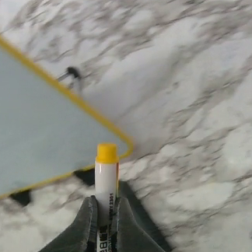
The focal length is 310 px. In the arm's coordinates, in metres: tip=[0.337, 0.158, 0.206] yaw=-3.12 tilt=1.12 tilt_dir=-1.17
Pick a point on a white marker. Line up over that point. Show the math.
White marker: at (105, 180)
Where the gripper would land: (236, 201)
Gap right in the image ≈ 0.003 m
Gap up in the image ≈ 0.011 m
Image right, in the arm's axes = (cos(yaw), sin(yaw)) = (cos(-3.12), sin(-3.12)) = (-1.000, -0.022)
Image up, in the arm's axes = (-sin(yaw), cos(yaw)) = (0.022, -1.000)
Move = gap right · image right + gap up · image up = 0.003 · (-1.000, -0.022) + 0.011 · (0.022, -1.000) = (-0.003, -0.011) m
Target = tip + move = (0.337, 0.158) + (-0.003, -0.011) = (0.334, 0.147) m
Distance to move = √((-0.003)² + (-0.011)²) = 0.011 m
Already lined up (within 0.02 m)? 0.011 < 0.02, so yes
